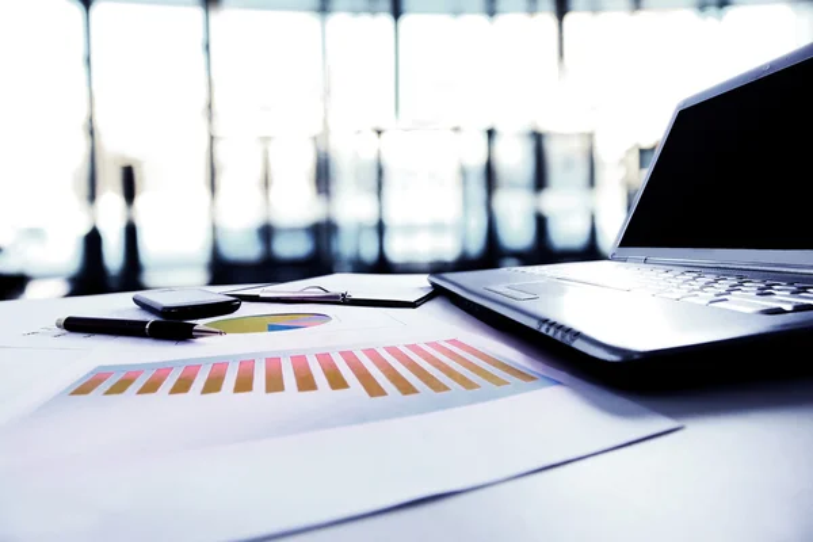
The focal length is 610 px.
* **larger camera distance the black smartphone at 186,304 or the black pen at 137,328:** the black smartphone
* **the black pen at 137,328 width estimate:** 0.5 inches
